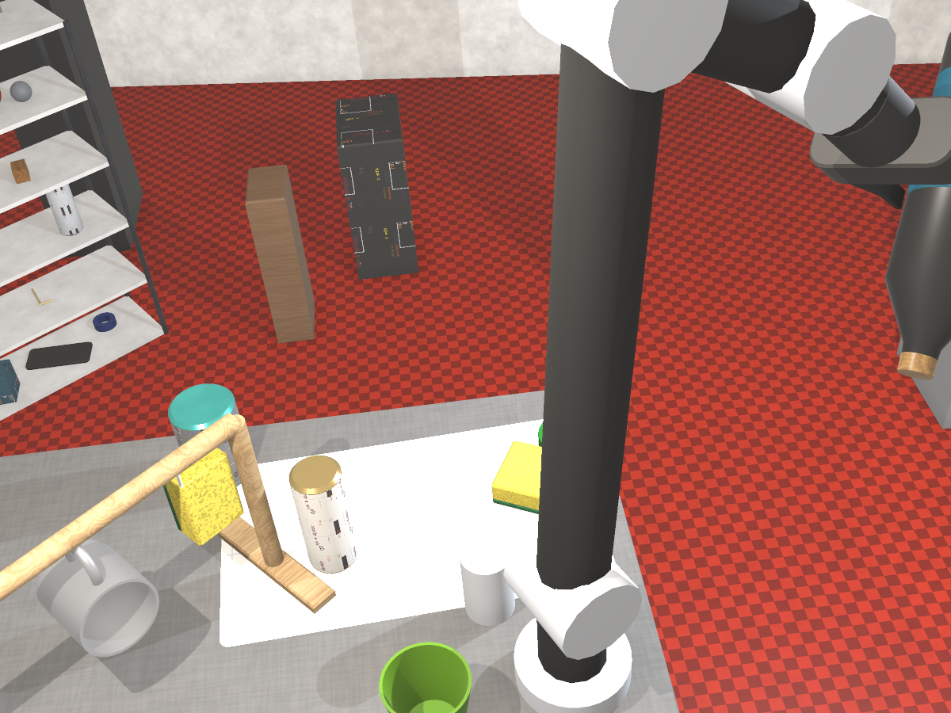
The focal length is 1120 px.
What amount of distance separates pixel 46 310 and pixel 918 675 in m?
2.00

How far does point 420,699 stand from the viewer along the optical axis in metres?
1.06

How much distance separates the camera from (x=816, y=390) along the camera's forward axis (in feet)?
8.12

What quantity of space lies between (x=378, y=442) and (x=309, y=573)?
20.8 centimetres

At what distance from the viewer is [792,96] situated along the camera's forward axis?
2.474ft

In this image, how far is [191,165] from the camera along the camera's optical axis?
336.9cm

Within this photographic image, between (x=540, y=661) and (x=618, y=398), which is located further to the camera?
(x=540, y=661)

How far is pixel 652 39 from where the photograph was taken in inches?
24.40

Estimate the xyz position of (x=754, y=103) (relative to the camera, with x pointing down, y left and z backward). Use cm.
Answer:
(-77.8, -85.6, -343.3)

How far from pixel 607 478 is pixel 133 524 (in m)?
0.64

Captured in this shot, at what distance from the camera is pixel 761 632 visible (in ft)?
6.63

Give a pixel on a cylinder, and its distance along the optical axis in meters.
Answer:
(486,579), 1.076 meters

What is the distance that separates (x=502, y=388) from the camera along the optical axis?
2.55 metres

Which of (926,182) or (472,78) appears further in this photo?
(472,78)

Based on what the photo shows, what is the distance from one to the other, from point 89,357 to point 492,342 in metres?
0.97

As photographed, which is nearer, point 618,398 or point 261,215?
point 618,398

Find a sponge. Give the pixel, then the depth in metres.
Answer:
(204, 497), 1.067 metres

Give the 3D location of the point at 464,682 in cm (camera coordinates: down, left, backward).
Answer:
(29.6, 1.0, -101.5)

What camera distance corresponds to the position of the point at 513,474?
1239 mm
